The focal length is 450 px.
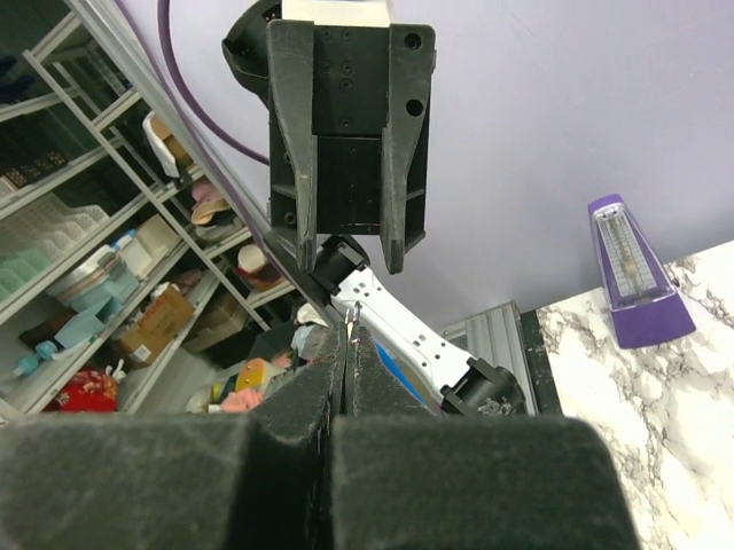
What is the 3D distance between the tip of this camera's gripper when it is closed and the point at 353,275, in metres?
0.443

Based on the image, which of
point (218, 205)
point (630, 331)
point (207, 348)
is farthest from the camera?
point (207, 348)

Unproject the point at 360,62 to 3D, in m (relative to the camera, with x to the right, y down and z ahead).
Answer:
(-0.004, -0.101, 0.211)

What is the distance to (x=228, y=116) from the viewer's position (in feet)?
2.221

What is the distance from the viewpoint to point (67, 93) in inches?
85.18

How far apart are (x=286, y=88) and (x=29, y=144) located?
2.696m

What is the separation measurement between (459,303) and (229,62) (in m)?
0.625

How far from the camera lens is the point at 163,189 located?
2.362 meters

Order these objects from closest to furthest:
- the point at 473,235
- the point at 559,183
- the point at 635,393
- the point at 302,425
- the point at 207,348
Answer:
the point at 302,425
the point at 635,393
the point at 559,183
the point at 473,235
the point at 207,348

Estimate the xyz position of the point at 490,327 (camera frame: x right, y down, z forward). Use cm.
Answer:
(21.4, 8.8, 80.1)

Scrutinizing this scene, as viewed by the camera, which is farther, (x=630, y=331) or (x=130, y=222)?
(x=130, y=222)

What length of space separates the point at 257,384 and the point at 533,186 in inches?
70.35

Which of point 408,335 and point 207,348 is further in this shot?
point 207,348

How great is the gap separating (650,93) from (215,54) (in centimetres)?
59.7

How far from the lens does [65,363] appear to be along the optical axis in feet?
5.959

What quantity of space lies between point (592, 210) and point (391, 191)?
46.4 centimetres

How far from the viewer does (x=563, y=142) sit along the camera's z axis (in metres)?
0.642

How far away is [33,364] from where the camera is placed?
1.967m

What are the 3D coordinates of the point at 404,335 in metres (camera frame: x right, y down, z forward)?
(0.042, 0.071, 0.554)

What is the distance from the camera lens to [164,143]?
6.929 ft

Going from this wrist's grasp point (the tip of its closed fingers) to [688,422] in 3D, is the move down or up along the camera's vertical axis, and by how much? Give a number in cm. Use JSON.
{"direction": "down", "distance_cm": 14.3}

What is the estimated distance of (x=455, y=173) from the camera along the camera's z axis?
2.263 ft

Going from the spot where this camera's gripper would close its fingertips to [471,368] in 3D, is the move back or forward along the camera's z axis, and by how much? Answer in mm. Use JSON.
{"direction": "forward", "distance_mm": 380}

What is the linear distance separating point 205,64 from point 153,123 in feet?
5.464

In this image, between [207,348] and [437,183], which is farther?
[207,348]

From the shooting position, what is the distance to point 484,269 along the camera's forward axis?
784 mm

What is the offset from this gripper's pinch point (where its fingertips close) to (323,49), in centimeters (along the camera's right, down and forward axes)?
(-1.5, -12.5, 5.8)
